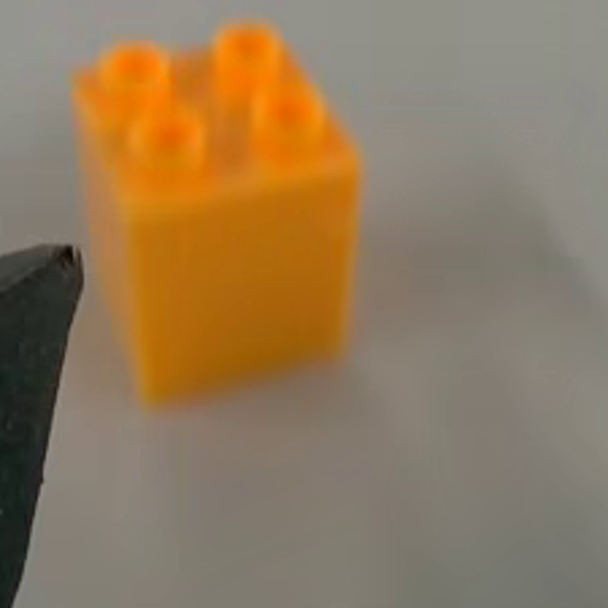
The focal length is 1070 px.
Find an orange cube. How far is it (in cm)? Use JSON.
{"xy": [217, 158], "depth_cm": 14.7}
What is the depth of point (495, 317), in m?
0.175
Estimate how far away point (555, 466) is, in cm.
15.3
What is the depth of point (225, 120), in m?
0.153
